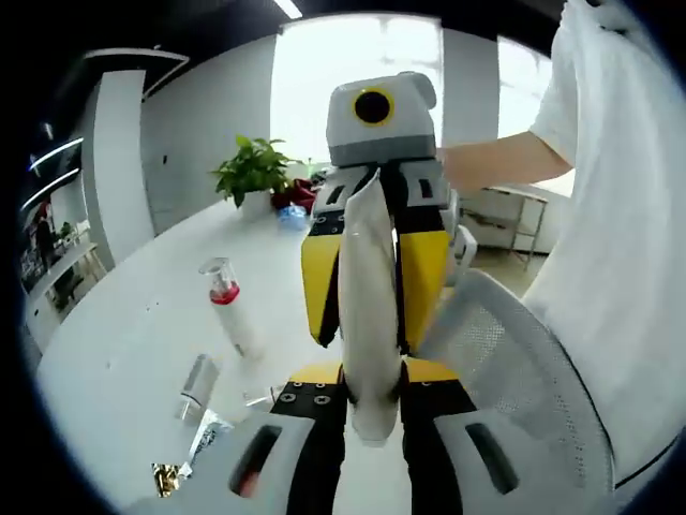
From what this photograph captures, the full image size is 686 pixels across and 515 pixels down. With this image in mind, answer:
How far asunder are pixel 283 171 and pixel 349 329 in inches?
38.60

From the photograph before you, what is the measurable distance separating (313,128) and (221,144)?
1113 millimetres

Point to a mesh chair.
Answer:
(504, 353)

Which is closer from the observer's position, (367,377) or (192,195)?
(367,377)

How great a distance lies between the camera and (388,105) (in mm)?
122

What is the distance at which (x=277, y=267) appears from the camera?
559mm

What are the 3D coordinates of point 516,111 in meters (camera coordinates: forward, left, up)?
(1.585, -1.591, 1.616)

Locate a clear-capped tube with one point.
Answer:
(195, 382)

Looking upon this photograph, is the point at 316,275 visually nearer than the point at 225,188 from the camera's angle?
Yes

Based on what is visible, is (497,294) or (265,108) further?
(265,108)

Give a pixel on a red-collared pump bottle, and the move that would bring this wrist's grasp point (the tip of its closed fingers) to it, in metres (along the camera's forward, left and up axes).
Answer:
[226,311], offset (0.125, 0.177, -0.011)

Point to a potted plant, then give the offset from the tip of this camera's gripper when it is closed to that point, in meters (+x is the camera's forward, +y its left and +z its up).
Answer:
(252, 172), offset (0.627, 0.437, 0.407)

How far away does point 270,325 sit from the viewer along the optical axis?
1.247ft

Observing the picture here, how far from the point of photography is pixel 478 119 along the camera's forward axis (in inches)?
67.12

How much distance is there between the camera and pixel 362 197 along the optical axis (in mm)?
79

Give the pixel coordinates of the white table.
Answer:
(118,353)

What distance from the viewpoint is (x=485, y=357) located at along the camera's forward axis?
0.225 metres

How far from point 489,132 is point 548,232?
56.06 inches

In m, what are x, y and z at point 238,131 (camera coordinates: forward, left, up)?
(1.877, 1.388, 1.446)

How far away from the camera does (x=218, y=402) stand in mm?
228

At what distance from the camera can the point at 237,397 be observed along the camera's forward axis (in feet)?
0.803

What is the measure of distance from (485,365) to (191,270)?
73.1cm
